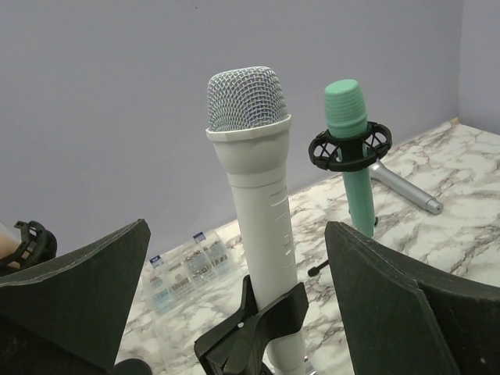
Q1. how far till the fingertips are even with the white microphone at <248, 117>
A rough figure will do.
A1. Approximately 2 inches.

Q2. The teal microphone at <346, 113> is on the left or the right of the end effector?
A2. Hmm, right.

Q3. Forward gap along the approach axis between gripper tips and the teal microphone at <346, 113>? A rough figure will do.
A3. 8 inches from the fingertips.

